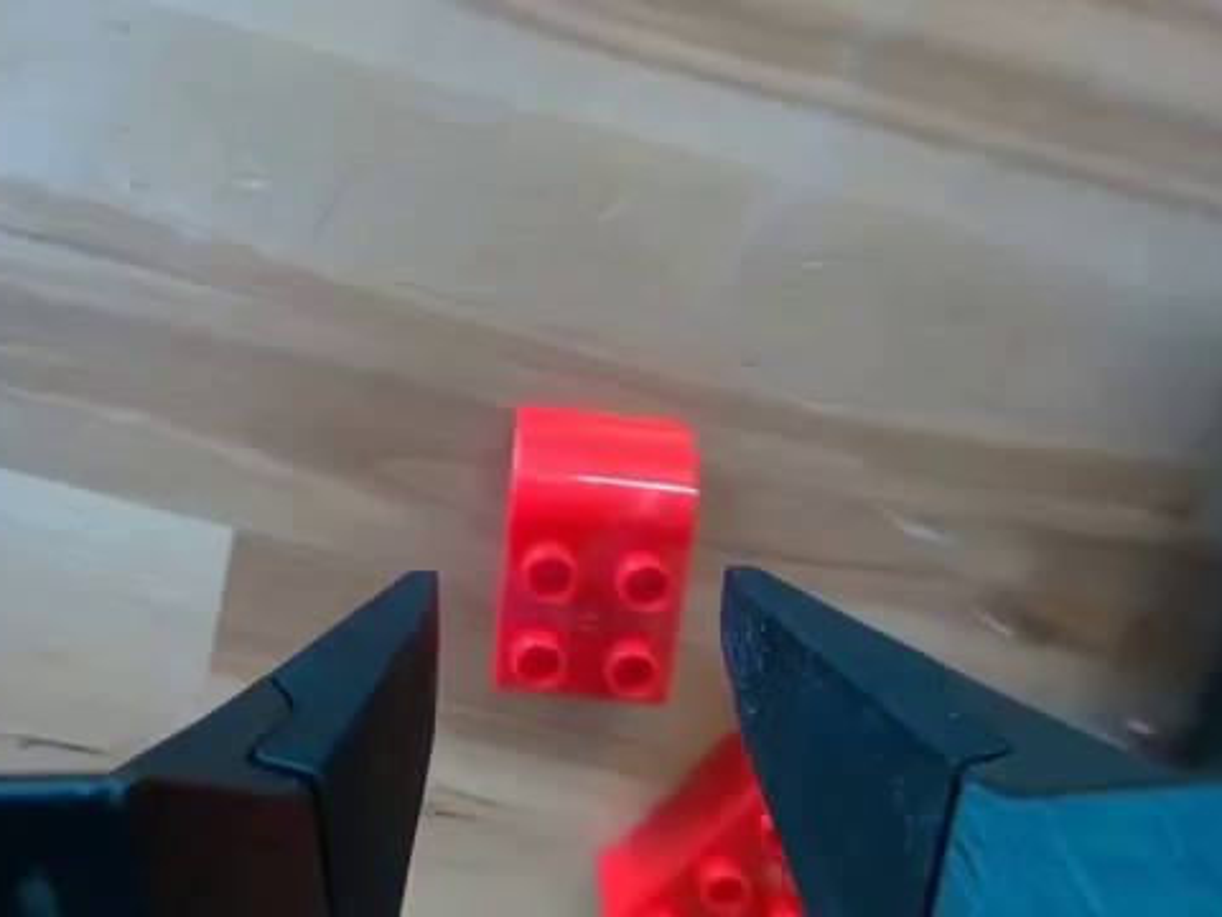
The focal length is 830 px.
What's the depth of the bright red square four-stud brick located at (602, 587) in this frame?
14.3 centimetres

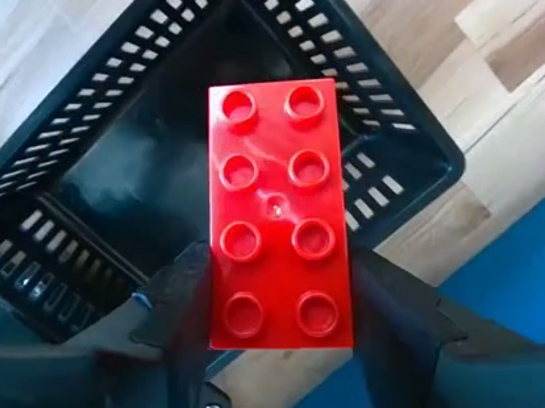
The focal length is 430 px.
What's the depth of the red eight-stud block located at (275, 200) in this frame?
9.7 centimetres

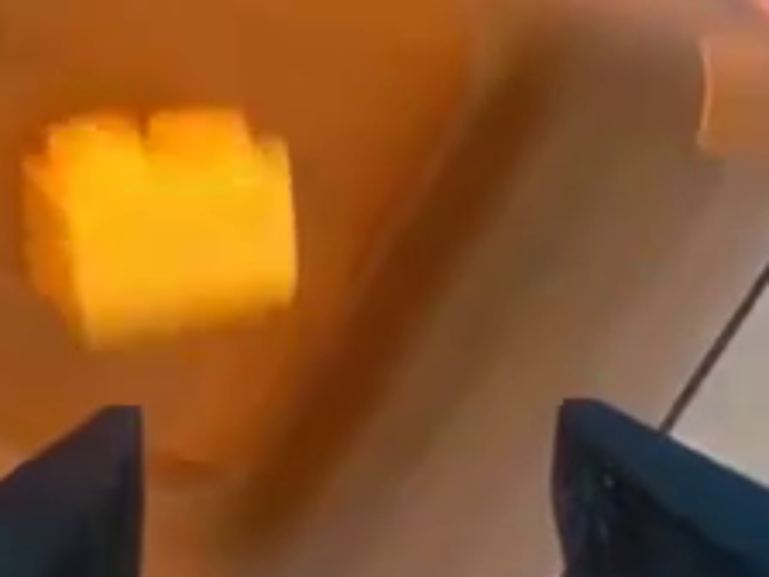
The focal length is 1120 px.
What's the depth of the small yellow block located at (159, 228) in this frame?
15.6 centimetres

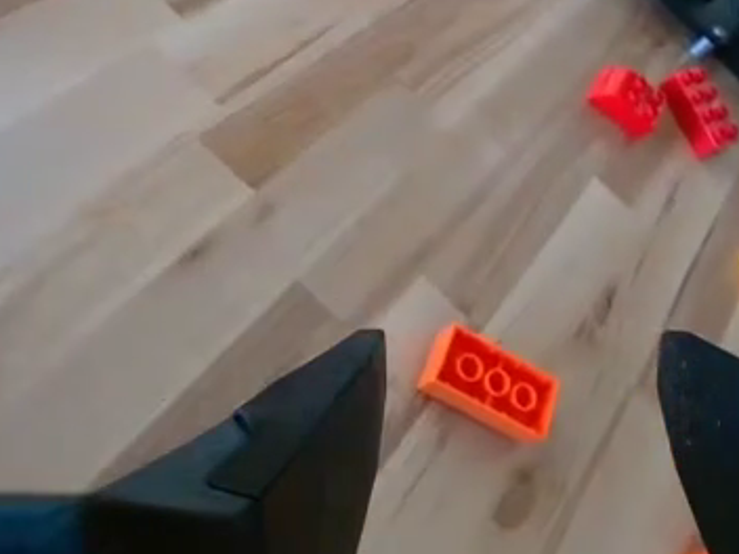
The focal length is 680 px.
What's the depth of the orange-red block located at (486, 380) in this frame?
32.7 centimetres

